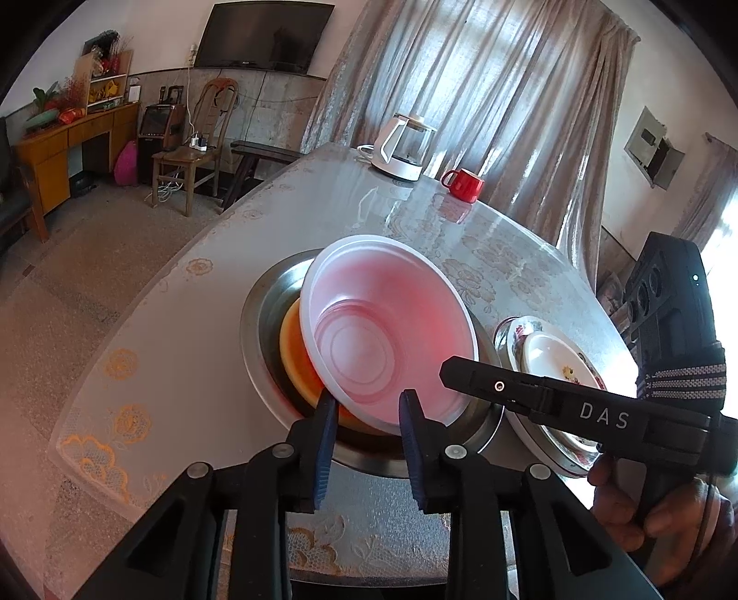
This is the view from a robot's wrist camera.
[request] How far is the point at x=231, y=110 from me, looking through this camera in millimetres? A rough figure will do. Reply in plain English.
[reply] Looking through the camera, the point at x=231, y=110 is about 1442 mm away.
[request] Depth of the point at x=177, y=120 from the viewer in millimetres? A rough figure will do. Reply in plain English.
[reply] The estimated depth of the point at x=177, y=120 from the camera is 1385 mm.
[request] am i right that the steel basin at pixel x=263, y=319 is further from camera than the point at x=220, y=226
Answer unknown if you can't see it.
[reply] nope
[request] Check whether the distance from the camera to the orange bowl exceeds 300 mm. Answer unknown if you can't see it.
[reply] nope
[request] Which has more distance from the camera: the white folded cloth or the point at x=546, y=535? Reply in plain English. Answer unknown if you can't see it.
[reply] unknown
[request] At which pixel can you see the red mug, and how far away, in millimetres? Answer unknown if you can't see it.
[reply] x=464, y=185, 715 mm
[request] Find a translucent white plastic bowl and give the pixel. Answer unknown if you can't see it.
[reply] x=387, y=336
